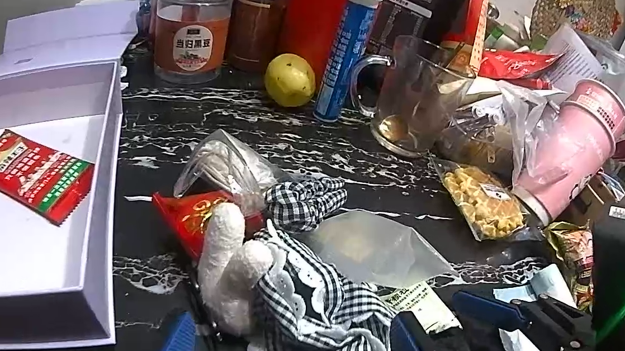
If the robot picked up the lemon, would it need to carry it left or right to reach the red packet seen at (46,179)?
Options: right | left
left
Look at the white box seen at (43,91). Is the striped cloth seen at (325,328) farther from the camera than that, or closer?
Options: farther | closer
closer
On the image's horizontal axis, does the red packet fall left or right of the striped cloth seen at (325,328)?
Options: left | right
left
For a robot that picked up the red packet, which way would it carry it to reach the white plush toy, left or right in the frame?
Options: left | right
right
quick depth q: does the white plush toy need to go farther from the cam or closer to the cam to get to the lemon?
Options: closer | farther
farther
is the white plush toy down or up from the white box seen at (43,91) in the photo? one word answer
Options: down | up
down
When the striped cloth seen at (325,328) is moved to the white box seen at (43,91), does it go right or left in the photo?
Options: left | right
left
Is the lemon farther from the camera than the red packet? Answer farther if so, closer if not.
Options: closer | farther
farther
